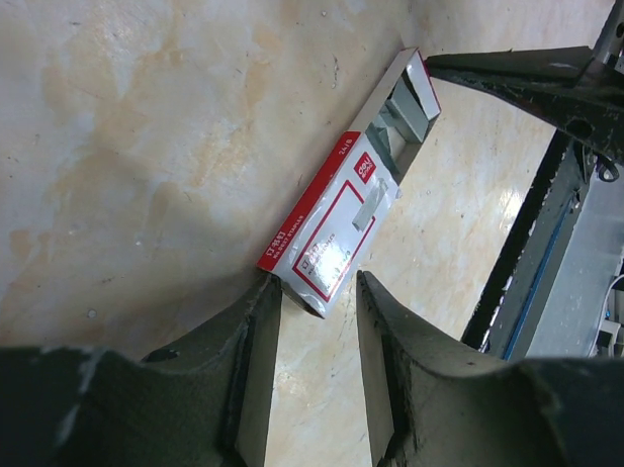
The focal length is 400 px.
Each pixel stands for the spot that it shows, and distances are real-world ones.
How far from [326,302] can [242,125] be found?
0.245 ft

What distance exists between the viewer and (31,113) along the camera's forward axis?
0.091 metres

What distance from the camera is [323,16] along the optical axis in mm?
147

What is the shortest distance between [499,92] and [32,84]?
0.165 m

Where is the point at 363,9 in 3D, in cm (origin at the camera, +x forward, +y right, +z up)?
(16.1, 2.1, 9.3)

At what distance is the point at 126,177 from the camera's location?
0.109m

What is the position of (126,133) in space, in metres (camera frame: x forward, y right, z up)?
(0.107, -0.050, 0.027)

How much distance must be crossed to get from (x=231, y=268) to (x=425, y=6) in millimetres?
158

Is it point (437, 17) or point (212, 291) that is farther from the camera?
point (437, 17)

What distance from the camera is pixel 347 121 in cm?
16.7

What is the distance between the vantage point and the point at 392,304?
108mm

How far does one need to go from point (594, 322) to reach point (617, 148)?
0.696 metres

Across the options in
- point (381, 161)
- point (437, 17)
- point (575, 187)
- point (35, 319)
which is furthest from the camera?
point (575, 187)

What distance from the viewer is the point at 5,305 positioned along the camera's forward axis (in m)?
0.095

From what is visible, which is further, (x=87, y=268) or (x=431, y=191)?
(x=431, y=191)

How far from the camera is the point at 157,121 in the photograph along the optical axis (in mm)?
112

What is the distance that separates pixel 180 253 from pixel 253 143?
1.75 inches

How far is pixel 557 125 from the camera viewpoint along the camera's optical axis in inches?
6.18

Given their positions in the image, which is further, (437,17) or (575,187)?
(575,187)

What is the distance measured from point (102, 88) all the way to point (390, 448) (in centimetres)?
10.7

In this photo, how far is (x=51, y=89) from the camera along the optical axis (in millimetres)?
93

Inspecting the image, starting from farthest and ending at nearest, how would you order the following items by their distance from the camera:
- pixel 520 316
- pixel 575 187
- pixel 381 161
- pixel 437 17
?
pixel 575 187
pixel 520 316
pixel 437 17
pixel 381 161

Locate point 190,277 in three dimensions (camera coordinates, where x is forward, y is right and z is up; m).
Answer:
(0.129, -0.039, -0.014)
